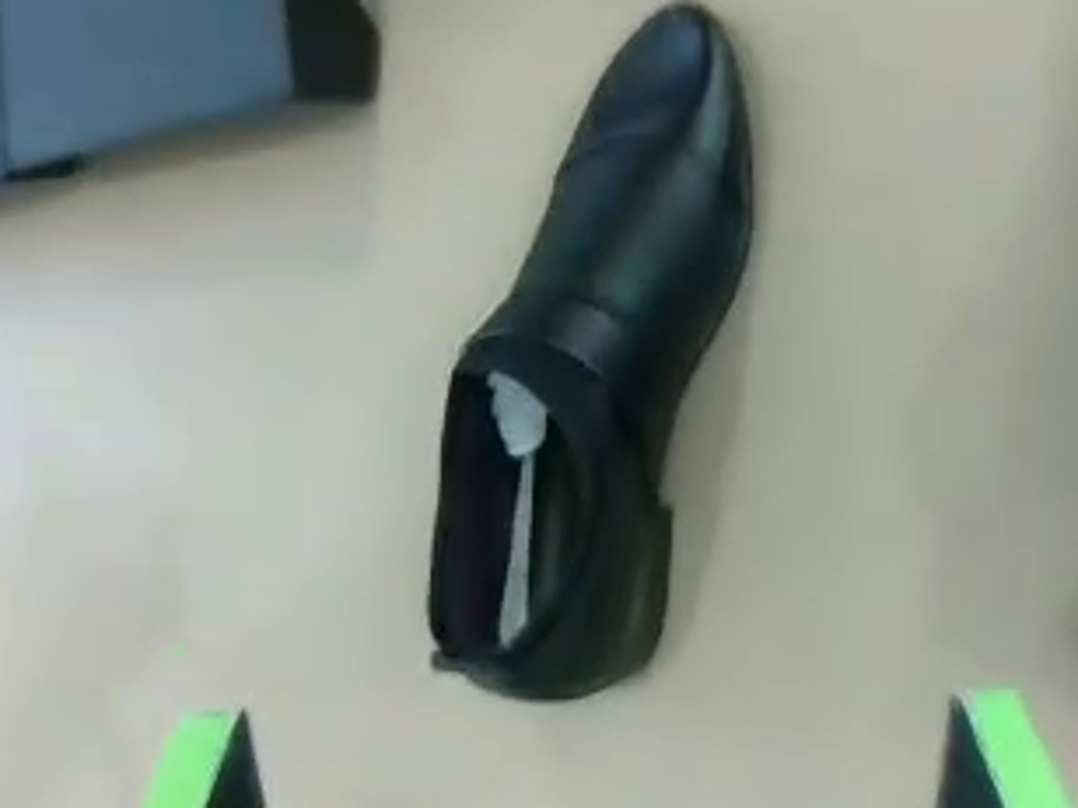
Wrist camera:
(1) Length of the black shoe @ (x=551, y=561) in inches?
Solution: 10.6 inches
